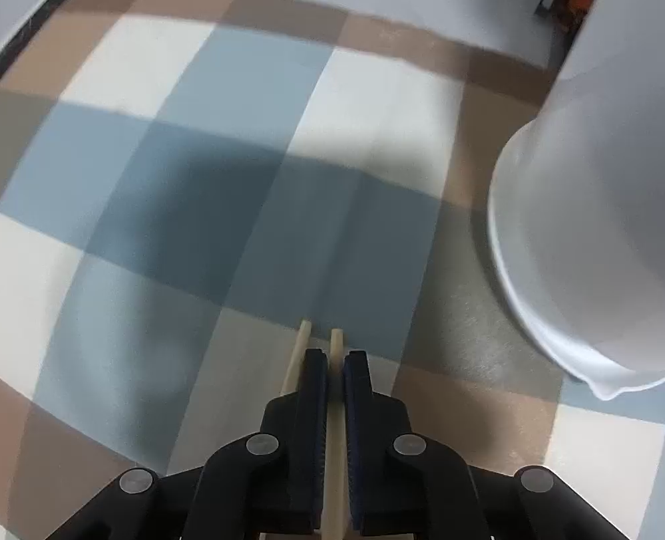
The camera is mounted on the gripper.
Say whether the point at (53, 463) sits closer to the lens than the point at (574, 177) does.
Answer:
No
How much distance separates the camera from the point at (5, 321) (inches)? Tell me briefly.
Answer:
Close to 4.9in.
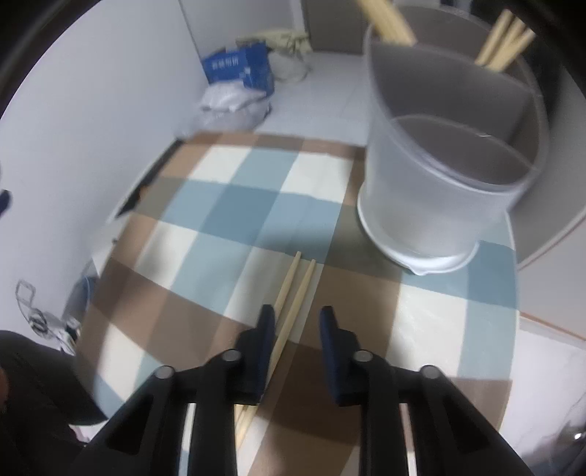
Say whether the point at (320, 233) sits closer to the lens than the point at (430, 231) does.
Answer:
No
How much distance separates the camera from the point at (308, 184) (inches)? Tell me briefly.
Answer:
Close to 8.1in.
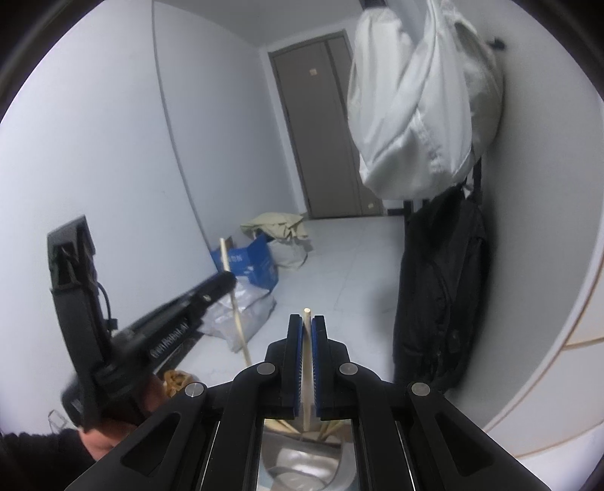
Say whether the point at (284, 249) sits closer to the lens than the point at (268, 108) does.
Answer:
Yes
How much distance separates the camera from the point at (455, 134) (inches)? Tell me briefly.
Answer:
Close to 5.8in.
